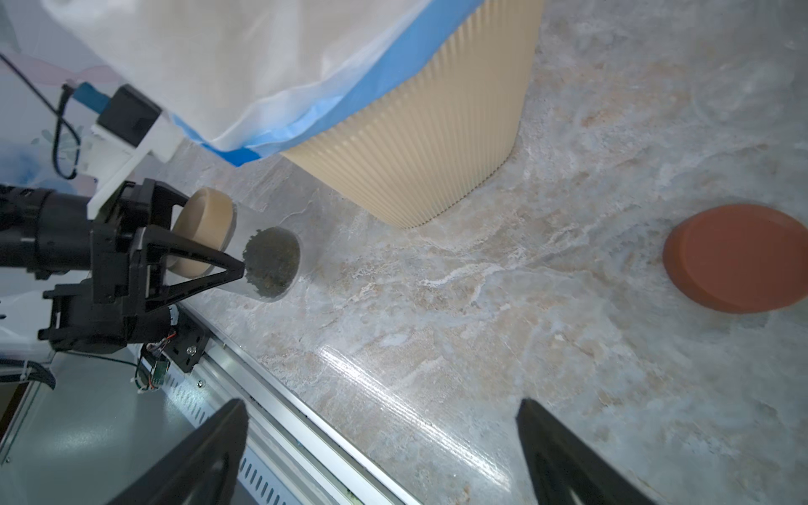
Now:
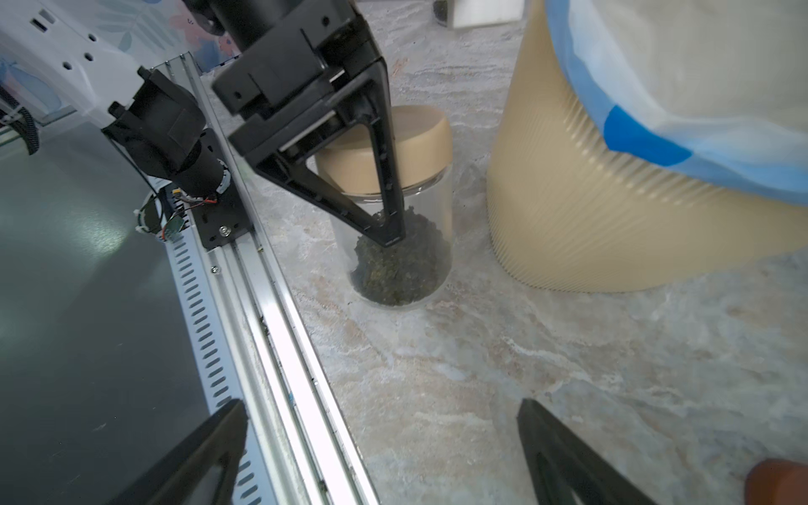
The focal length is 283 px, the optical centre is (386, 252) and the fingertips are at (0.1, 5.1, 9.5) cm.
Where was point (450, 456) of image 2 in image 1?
[425, 406]
